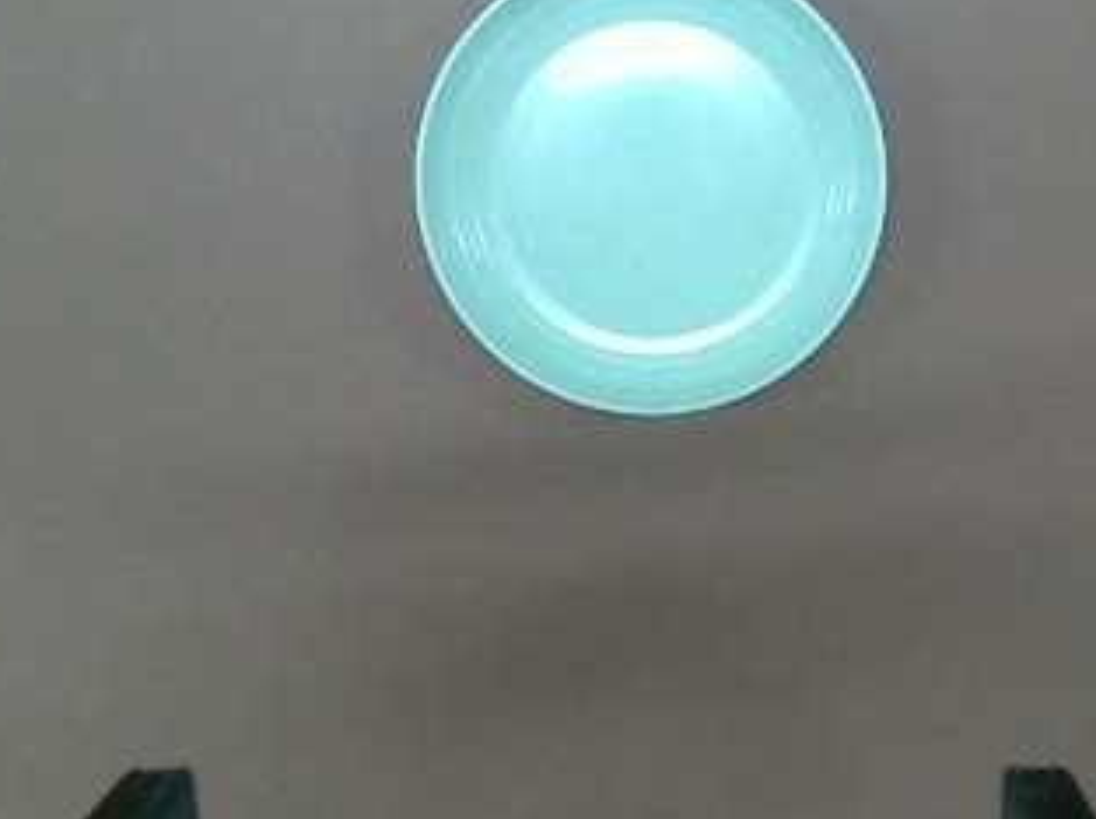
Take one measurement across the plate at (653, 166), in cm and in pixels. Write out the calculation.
True span: about 19.6 cm
Edges: (418, 180), (884, 180)
Span in the image = 884 - 418 = 466 px
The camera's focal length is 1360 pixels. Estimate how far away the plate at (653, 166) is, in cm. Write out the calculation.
Distance = focal length * true span / span in the image = 1360 * 19.6 / 466 = 57.2 cm
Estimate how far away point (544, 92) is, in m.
0.582
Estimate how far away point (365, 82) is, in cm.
58.6
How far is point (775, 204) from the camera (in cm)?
59.1
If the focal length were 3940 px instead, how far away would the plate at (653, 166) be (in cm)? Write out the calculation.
Distance = focal length * true span / span in the image = 3940 * 19.6 / 466 = 165.7 cm
